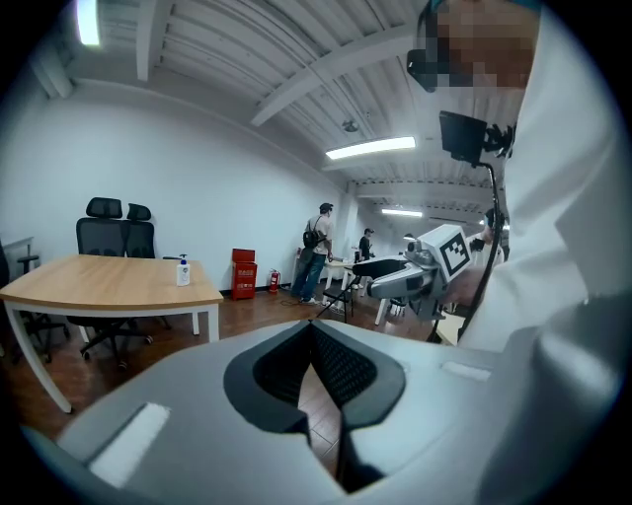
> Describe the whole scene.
A wide-angle camera looks past a grey and black gripper into a room with white walls, a beamed white ceiling and a brown floor. On the left, a pump bottle stands on a light wooden table with black office chairs behind it, and a red cabinet and a fire extinguisher are near the back wall. People stand further back, and on the right are a robotic device with a black-and-white square marker and a large white surface close to the camera.
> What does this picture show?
It shows a fisheye view of a white-walled room with a wooden-topped table, black office chairs, a few people in the background and a robotic gripper in the foreground.
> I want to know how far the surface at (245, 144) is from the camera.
About 5.1ft.
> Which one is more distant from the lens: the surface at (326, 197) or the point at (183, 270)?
The surface at (326, 197).
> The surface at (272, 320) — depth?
About 5.1ft.
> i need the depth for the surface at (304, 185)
About 8.2ft.
